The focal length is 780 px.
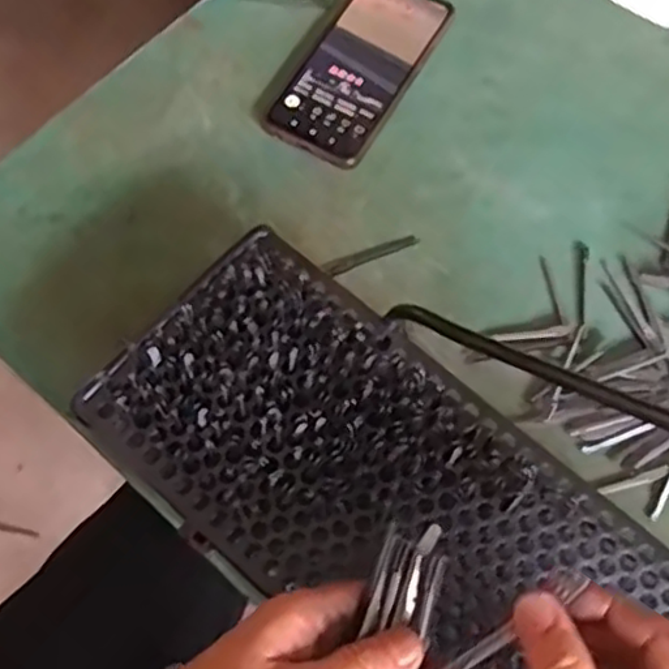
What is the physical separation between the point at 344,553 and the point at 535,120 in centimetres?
34.0

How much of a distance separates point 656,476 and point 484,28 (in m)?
0.345

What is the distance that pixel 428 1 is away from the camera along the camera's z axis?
1.919ft

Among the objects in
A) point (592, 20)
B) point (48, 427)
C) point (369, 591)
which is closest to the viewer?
point (369, 591)

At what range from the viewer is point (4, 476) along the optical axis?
109.8cm

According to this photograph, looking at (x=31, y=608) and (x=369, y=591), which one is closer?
(x=369, y=591)

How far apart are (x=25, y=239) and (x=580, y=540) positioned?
39.2 cm

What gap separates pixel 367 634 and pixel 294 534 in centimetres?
7.4

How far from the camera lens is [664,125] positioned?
55.2cm

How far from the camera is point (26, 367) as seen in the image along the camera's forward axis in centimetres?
49.9

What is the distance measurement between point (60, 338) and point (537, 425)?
303mm

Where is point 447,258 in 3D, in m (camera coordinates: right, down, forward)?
(0.074, -0.049, 0.510)

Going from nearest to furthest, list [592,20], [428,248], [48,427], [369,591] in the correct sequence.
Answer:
[369,591] < [428,248] < [592,20] < [48,427]

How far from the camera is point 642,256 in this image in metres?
0.511

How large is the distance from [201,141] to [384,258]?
0.154 meters

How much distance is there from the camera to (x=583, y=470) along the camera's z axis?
18.08 inches

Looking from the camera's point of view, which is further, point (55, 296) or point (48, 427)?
point (48, 427)

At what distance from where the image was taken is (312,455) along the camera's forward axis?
38.7cm

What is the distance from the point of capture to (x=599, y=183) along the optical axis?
0.534 m

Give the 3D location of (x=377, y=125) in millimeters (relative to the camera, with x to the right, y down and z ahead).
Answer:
(30, -146, 548)

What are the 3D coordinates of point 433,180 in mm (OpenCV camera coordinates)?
(68, -105, 534)

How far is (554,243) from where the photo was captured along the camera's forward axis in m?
0.515
